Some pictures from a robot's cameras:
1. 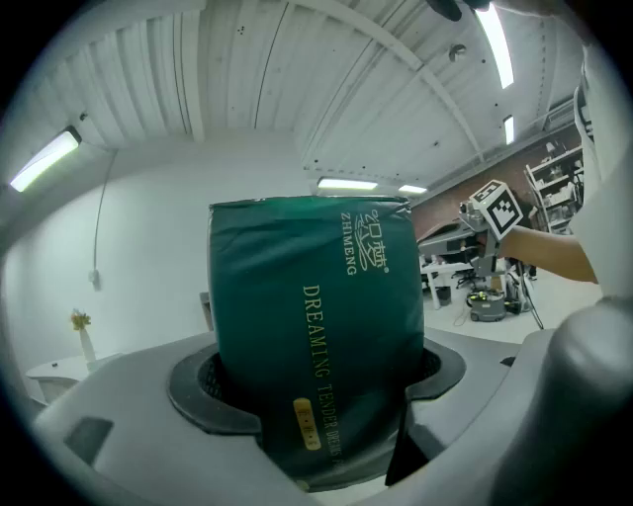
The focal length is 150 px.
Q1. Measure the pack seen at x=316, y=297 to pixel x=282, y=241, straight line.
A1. 1.3 inches or so.

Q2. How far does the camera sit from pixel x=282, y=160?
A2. Looks like 53.1 inches.

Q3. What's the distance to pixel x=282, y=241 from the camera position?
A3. It's 3.0 inches away.

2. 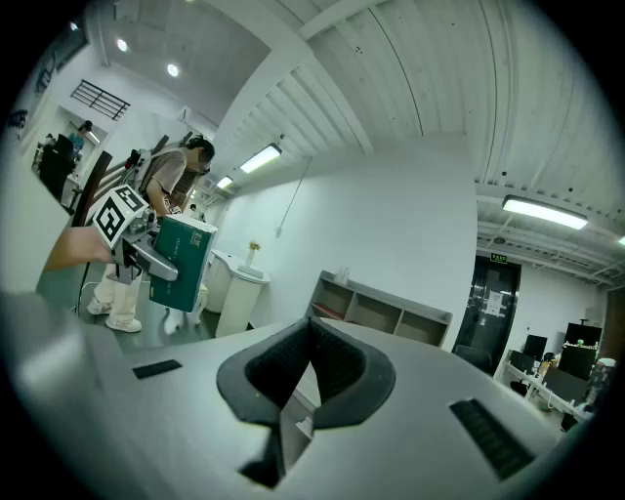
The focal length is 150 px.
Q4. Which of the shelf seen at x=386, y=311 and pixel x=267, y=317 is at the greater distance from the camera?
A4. Pixel x=267, y=317 is the farther one.

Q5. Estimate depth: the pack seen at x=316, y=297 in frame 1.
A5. The depth is 3.0 inches.

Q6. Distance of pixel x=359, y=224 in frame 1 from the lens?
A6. Approximately 3.3 inches.

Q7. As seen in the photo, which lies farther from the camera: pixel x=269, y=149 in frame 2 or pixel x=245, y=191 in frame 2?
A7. Pixel x=245, y=191 in frame 2 is farther.

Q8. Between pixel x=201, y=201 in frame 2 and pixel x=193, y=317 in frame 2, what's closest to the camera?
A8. Should be pixel x=193, y=317 in frame 2.

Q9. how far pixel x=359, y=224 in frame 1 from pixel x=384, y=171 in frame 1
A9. I get 144.5 inches.

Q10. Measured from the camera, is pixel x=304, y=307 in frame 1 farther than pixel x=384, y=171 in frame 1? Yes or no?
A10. no

